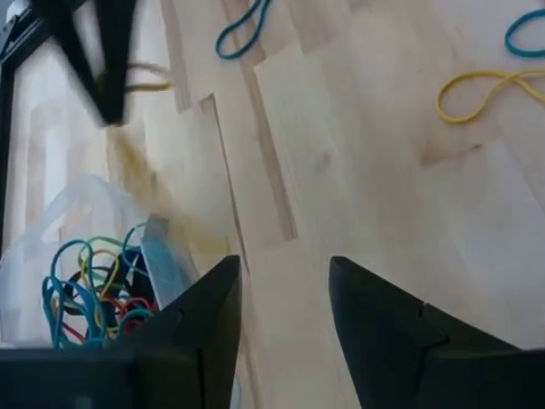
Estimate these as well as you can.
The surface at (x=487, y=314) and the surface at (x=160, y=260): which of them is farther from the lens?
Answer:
The surface at (x=160, y=260).
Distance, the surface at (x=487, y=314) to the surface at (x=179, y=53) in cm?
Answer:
Roughly 33.9 cm.
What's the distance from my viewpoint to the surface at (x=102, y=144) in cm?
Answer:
Roughly 39.7 cm.
